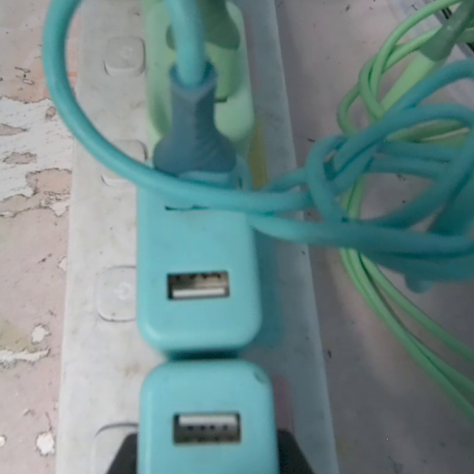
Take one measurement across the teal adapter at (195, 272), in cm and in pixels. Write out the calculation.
Real span ≈ 2.4 cm
Opposite edges: (137, 273), (258, 271)
Span in the image = √((258 - 137)² + (273 - 271)²) = 121 px
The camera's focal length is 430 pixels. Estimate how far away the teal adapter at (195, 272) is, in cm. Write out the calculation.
Depth = focal length · real span / span in the image = 430 · 2.4 / 121 = 8.5 cm
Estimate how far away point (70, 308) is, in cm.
11.5
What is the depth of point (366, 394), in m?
0.150
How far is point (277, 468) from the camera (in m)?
0.076
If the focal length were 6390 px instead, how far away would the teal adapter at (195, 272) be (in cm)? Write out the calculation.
Depth = focal length · real span / span in the image = 6390 · 2.4 / 121 = 126.7 cm
